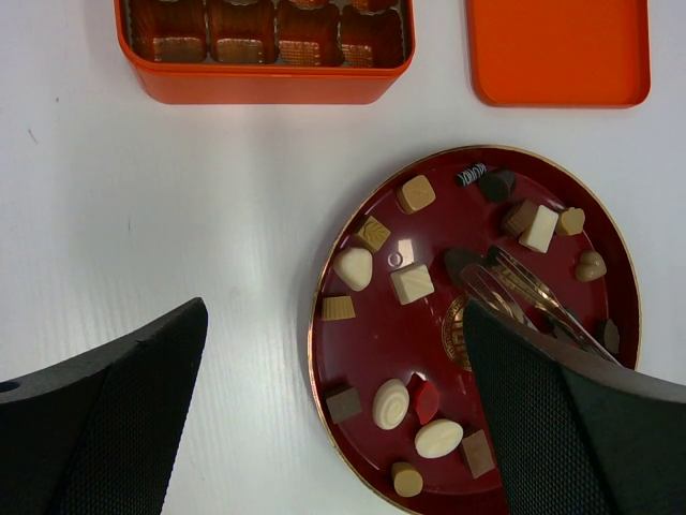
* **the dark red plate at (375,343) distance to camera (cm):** 33.1
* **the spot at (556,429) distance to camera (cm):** 8.8
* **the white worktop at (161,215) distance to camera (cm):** 29.3
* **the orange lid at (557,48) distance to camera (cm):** 37.5
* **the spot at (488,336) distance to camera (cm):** 12.7
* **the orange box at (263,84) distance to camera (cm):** 27.4
